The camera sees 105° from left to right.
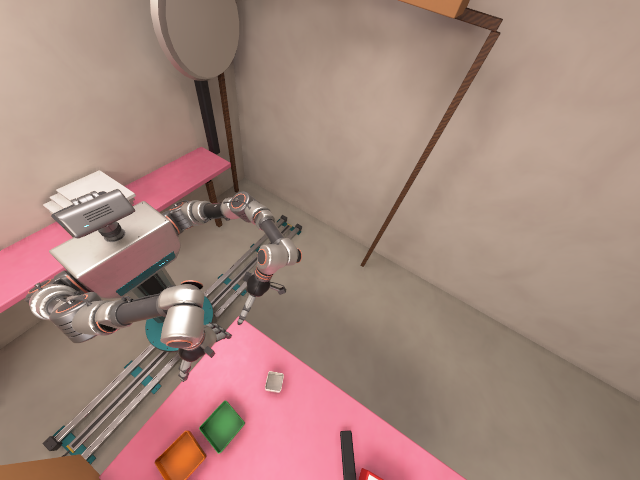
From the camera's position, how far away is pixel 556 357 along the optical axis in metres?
2.327

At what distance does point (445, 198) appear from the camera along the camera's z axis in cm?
192.6

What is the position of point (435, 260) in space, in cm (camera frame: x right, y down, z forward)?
(110.7, 19.7, 237.3)

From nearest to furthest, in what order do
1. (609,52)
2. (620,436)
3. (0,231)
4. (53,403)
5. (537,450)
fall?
(609,52) < (0,231) < (53,403) < (537,450) < (620,436)

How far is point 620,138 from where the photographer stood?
124.9 cm

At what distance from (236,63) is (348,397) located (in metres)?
2.602

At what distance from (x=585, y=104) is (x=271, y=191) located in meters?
2.612

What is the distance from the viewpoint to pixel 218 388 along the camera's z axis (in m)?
1.140

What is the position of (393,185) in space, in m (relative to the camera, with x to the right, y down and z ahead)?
(0.621, -0.460, 2.090)

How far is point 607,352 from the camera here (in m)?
2.051

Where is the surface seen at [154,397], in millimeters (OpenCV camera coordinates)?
(-1118, 1064, 1672)

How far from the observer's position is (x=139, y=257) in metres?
1.004

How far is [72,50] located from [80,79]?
132mm

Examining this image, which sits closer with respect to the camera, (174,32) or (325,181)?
(174,32)

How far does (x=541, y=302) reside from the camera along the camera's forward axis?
81.58 inches

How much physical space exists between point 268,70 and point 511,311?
3007 mm

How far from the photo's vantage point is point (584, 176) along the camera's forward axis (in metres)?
1.415

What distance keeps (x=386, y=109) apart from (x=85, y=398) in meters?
2.789

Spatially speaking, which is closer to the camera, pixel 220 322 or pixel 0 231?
pixel 0 231

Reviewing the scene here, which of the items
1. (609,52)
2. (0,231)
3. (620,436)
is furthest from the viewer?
(620,436)

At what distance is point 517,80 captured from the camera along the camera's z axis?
130.7 centimetres

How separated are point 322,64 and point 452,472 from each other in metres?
2.442
